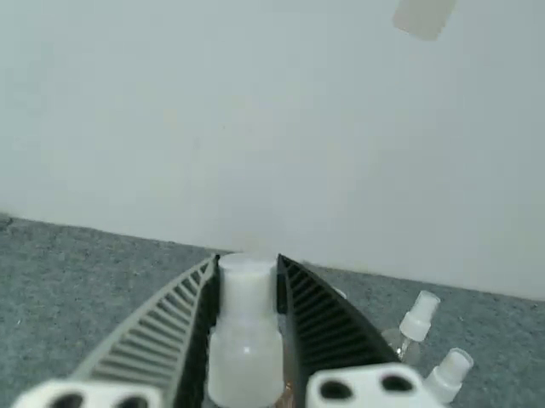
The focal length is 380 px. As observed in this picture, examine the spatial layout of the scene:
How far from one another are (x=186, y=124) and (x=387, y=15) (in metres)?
0.247

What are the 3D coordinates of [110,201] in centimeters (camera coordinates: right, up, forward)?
(-20.3, 0.8, 48.5)

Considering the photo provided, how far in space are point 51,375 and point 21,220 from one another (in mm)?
229

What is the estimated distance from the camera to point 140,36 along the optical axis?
1.313 ft

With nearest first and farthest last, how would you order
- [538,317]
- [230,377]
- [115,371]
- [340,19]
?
[115,371] < [230,377] < [340,19] < [538,317]

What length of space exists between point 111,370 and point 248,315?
0.164ft

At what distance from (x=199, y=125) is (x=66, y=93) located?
0.144 m

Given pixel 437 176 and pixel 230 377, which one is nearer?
pixel 230 377

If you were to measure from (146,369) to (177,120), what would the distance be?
39.3cm

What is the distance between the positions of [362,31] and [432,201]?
241 millimetres

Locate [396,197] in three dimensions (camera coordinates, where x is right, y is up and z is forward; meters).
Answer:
(0.167, 0.013, 0.512)

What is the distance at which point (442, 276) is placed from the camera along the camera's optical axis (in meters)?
0.590

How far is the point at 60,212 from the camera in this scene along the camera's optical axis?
494 millimetres

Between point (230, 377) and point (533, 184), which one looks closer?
point (230, 377)

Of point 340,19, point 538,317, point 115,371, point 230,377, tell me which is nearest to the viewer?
point 115,371

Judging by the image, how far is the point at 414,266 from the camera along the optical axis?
0.575 meters

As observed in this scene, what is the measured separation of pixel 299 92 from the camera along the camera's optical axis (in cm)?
43.6

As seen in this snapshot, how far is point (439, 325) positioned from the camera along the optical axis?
0.503 metres

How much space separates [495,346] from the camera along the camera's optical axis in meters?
0.496

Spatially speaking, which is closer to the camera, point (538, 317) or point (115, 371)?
point (115, 371)

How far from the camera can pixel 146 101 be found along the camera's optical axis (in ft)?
1.408

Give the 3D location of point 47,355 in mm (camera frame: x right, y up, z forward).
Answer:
(-197, -131, 339)

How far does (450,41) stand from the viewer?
0.420m
